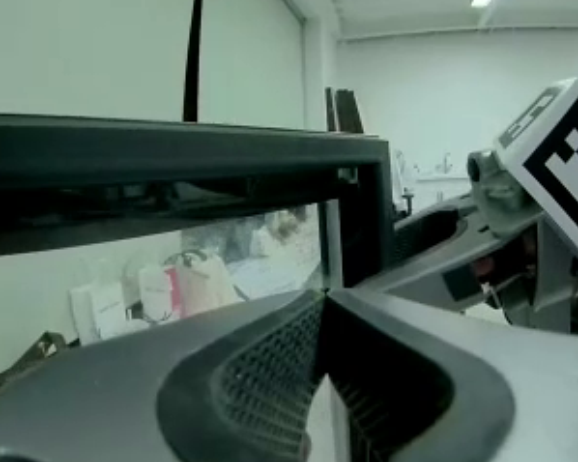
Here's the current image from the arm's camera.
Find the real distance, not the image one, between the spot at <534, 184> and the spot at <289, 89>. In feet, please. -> 9.0 ft
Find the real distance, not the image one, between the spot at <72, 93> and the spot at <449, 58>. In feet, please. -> 13.6 ft
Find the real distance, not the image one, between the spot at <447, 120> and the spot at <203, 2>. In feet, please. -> 10.9 ft
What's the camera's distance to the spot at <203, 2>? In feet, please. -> 4.1 ft
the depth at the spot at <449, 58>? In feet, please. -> 10.1 ft
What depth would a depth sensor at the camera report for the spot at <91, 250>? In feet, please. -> 3.1 ft
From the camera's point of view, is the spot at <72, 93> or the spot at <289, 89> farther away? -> the spot at <289, 89>
